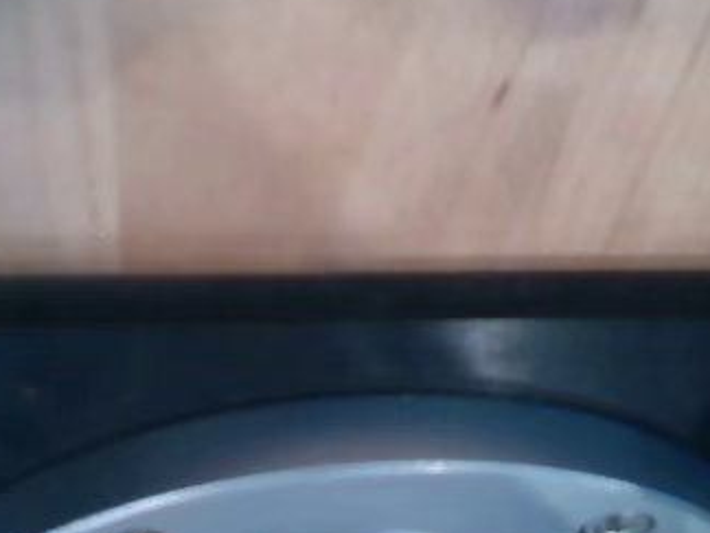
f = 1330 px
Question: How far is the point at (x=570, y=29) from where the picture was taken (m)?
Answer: around 0.119 metres

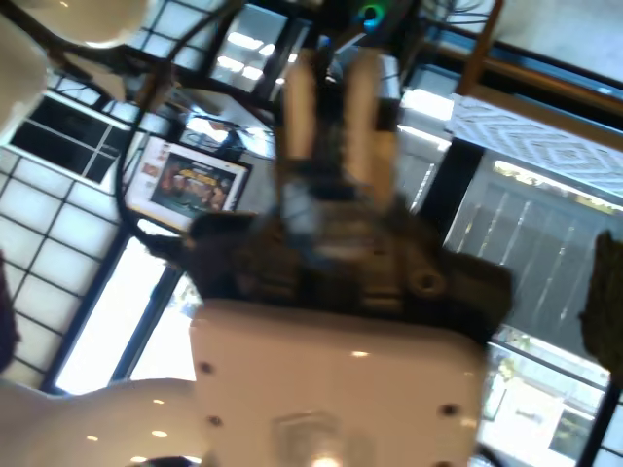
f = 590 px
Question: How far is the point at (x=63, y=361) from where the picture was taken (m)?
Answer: around 2.677 metres

